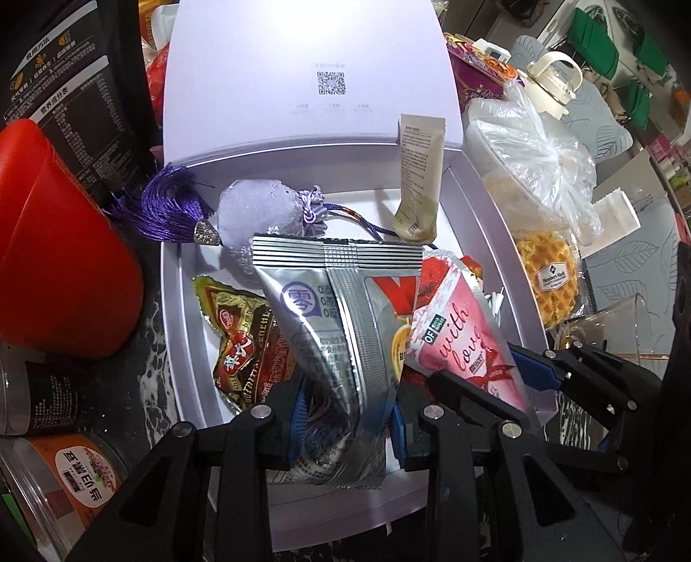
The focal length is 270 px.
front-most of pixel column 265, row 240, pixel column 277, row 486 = pixel column 265, row 240
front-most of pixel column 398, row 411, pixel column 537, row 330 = pixel column 398, row 411
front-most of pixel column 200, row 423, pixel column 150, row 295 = pixel column 200, row 423
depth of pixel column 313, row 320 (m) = 0.078
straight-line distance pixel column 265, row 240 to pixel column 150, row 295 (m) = 0.139
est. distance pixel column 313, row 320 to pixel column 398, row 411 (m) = 0.042
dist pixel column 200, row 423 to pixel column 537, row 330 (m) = 0.219
